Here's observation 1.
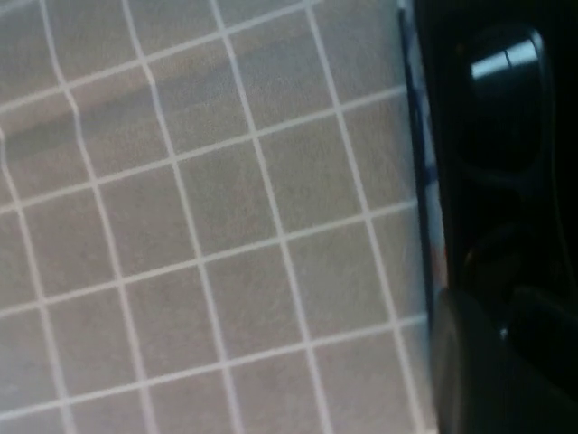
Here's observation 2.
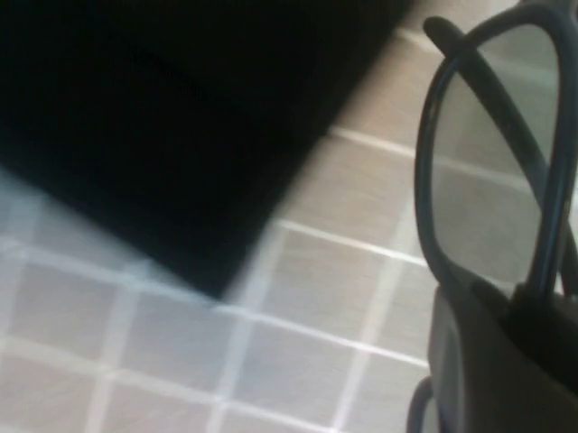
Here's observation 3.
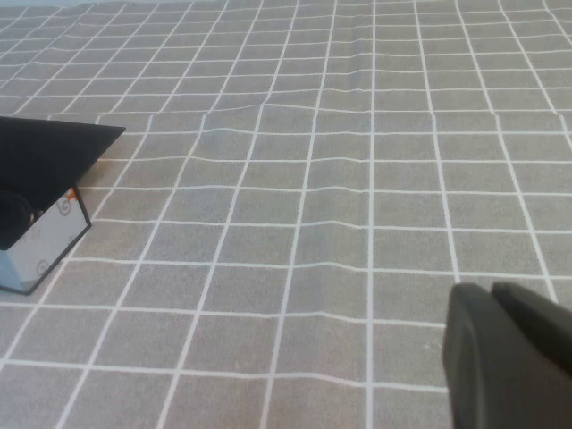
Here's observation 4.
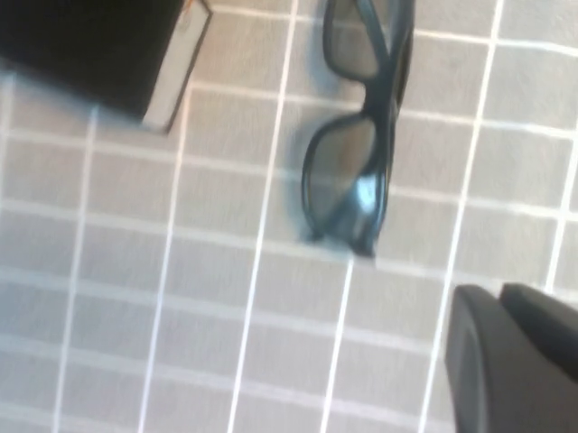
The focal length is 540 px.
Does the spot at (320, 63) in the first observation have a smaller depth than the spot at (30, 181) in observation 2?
no
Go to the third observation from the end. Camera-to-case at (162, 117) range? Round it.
about 8 inches
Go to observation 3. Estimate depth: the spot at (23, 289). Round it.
about 13 inches
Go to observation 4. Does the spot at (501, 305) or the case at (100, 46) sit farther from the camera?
the case at (100, 46)
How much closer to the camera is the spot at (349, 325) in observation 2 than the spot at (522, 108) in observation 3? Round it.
10 inches
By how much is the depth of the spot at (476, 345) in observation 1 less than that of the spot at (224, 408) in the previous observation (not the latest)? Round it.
7 inches
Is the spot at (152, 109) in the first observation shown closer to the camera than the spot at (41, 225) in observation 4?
yes
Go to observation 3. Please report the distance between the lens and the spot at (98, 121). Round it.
about 20 inches
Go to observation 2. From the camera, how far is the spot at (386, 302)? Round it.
about 8 inches
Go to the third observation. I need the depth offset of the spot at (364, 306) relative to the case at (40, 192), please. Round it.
about -2 inches
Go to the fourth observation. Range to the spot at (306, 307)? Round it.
about 11 inches
